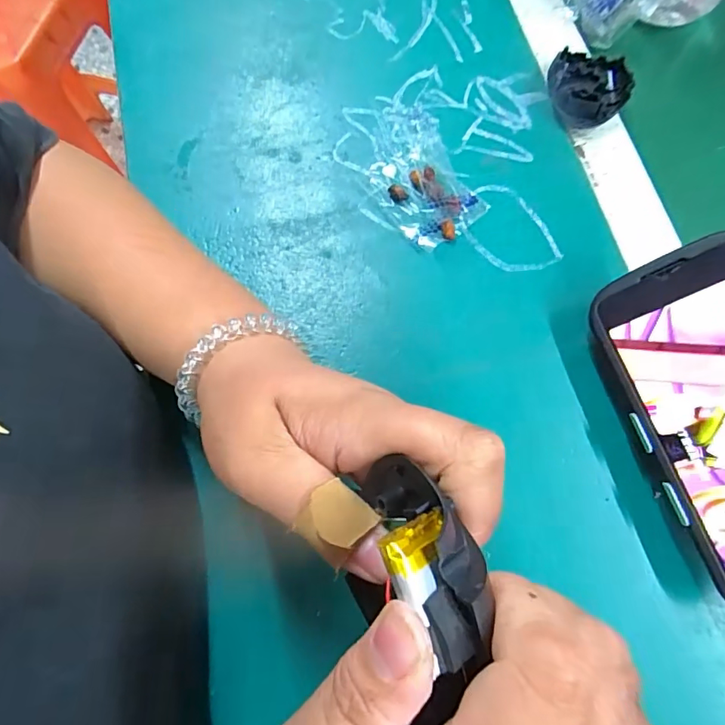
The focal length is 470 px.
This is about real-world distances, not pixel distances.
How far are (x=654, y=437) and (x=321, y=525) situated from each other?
198 mm

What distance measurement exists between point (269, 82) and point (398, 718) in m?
0.375

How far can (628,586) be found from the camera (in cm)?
24.6

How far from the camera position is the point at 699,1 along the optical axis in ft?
1.151

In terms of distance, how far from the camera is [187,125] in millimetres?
335

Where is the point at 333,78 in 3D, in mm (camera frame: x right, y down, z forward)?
(-21, -205, 342)

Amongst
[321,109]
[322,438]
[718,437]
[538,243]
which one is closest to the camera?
[322,438]

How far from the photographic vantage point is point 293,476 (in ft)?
0.459

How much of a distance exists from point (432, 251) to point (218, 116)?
0.603 feet

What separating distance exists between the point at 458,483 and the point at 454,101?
306mm

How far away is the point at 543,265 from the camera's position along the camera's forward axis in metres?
0.297

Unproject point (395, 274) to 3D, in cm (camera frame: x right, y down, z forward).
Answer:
(2.1, -5.5, 29.6)

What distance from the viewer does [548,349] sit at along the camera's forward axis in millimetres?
282

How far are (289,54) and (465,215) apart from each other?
18.6 centimetres

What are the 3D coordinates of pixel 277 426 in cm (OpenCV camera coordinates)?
(-2.7, 2.0, 14.9)

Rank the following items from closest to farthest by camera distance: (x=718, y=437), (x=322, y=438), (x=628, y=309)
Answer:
1. (x=322, y=438)
2. (x=718, y=437)
3. (x=628, y=309)

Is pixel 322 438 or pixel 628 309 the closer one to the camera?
pixel 322 438

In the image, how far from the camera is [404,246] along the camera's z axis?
0.990ft

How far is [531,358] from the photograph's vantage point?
0.281m

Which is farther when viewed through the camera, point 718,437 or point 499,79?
point 499,79

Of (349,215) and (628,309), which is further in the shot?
(349,215)

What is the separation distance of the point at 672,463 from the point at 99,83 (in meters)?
1.311

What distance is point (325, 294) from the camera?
0.969 feet
